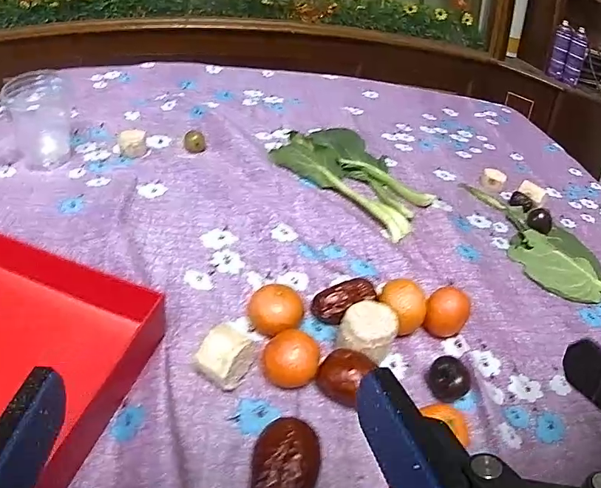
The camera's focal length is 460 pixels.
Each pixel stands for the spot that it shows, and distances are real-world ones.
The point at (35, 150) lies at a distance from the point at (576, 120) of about 1.68 m.
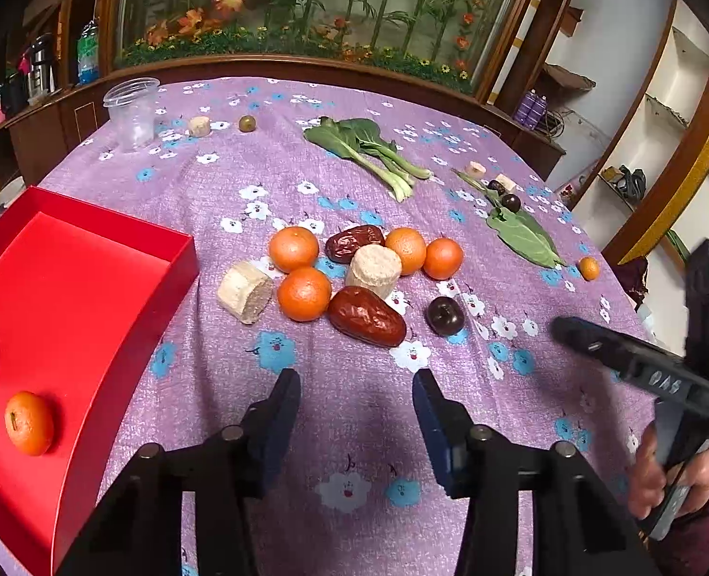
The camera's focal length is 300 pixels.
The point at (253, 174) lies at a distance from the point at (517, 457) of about 0.30 m.
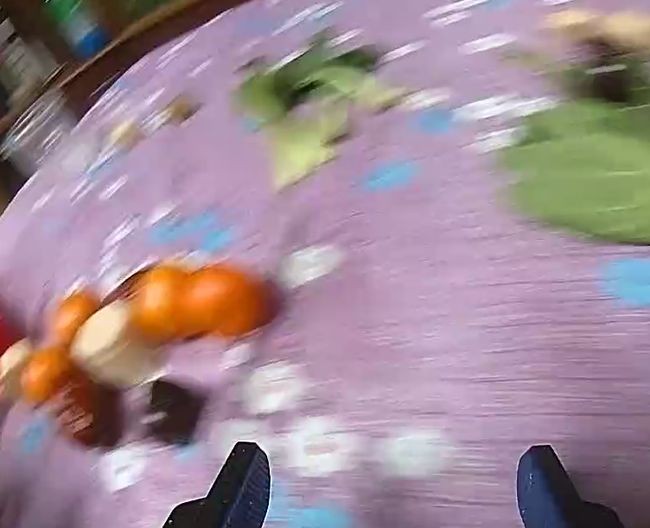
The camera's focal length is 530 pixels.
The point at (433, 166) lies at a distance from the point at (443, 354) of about 0.11 m.
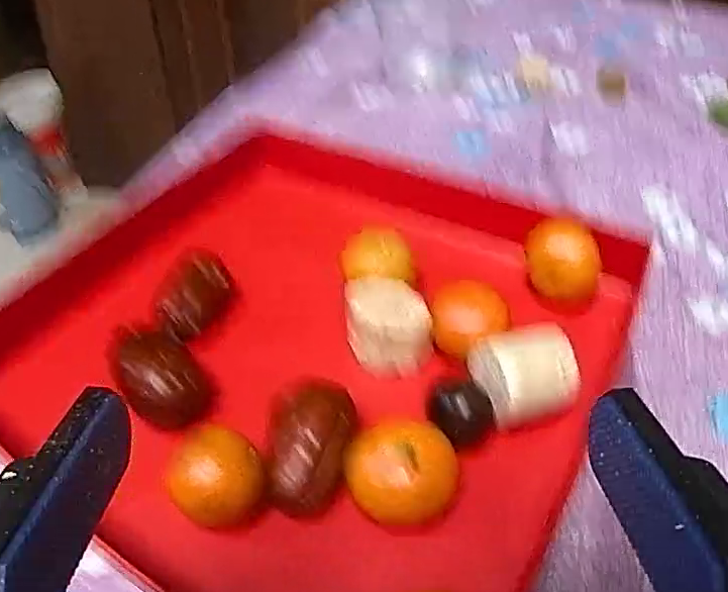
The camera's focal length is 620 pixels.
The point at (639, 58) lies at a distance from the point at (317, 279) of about 0.41 m.
